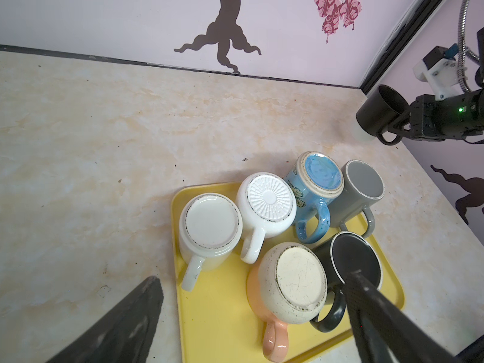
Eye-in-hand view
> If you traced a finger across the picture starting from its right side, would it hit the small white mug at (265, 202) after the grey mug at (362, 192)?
yes
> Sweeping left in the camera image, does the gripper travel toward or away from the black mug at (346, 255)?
away from
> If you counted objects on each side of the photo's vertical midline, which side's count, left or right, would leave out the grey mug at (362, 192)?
left
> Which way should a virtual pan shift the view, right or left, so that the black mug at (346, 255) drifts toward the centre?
right
